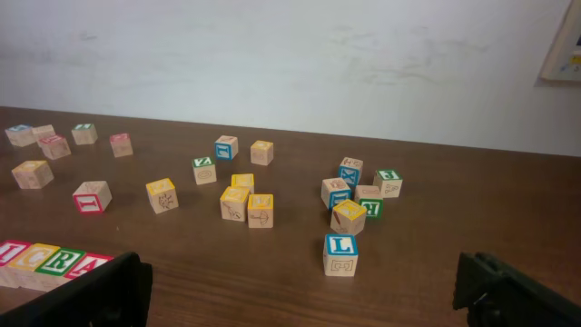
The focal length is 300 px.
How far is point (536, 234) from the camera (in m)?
0.367
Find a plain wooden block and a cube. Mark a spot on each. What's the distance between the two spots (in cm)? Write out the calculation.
Plain wooden block: at (260, 201), depth ≈ 36.6 cm
Cube: at (33, 175), depth ≈ 41.9 cm
Gap in the image plane ≈ 33.4 cm
Depth gap = 41.9 − 36.6 = 5.3 cm
Straight-line distance = √(gap in the image plane² + depth gap²) = √(33.4² + 5.3²) = 33.8 cm
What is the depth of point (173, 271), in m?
0.307
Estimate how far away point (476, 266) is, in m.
0.078
